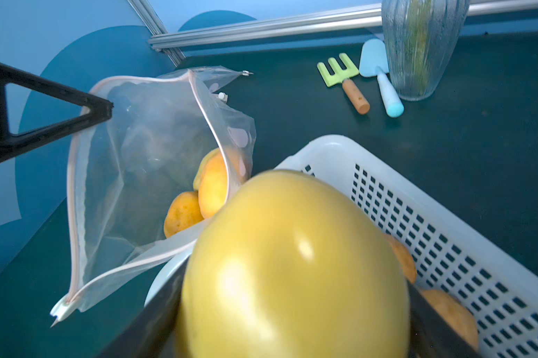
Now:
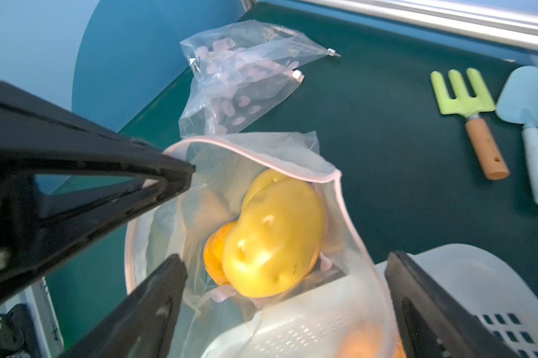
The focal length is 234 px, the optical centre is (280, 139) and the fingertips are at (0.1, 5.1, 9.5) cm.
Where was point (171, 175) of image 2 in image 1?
[95, 103]
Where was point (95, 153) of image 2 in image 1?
[44, 84]
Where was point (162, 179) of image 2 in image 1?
[90, 106]
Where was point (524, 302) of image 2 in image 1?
[360, 155]
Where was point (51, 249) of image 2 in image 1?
[22, 142]
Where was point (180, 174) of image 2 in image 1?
[102, 104]
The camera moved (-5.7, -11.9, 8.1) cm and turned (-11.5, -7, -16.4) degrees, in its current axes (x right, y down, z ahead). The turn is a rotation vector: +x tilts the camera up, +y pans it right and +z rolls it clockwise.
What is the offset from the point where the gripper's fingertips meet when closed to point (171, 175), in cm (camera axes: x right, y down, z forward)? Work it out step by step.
Same point in image 1: (95, 103)
Lens distortion: small
Corrected for the turn = (95, 103) rotated by (11.5, 7, 16.4) degrees = (150, 11)
Parallax in y = 11 - 175 = -164 px
Pixels from centre = 11 - 139 = -128 px
Depth = (focal length * move down - pixels from centre * move ahead) / parallax = (234 * (-11.9) - (-128) * 8.1) / (-164) = (-2784.6 - (-1036.8)) / (-164) = -1747.8 / (-164) = 10.7 cm
Right of the camera = (x - centre x) * depth / focal length = (171 - 280) * 10.7 / 234 = -5.0 cm
Down from the camera = (y - centre y) * depth / focal length = (175 - 139) * 10.7 / 234 = 1.6 cm
From the fingertips = (right, down, depth) - fingertips = (-5.0, 1.6, 10.7) - (0.1, 5.1, 9.5) = (-5.1, -3.5, 1.2) cm
Is that point where the fingertips would close? no
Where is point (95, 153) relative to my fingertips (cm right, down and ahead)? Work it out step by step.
Same point in image 1: (44, 84)
Lens distortion: small
Corrected for the turn = (44, 84) rotated by (11.5, 7, 16.4) degrees = (107, -21)
Parallax in y = -21 - 153 = -174 px
Pixels from centre = -21 - 139 = -160 px
Depth = (focal length * move down - pixels from centre * move ahead) / parallax = (234 * (-11.9) - (-160) * 8.1) / (-174) = (-2784.6 - (-1296)) / (-174) = -1488.6 / (-174) = 8.6 cm
Right of the camera = (x - centre x) * depth / focal length = (95 - 280) * 8.6 / 234 = -6.8 cm
Down from the camera = (y - centre y) * depth / focal length = (153 - 139) * 8.6 / 234 = 0.5 cm
From the fingertips = (right, down, depth) - fingertips = (-6.8, 0.5, 8.6) - (0.1, 5.1, 9.5) = (-6.9, -4.6, -0.9) cm
Is that point where the fingertips would close? no
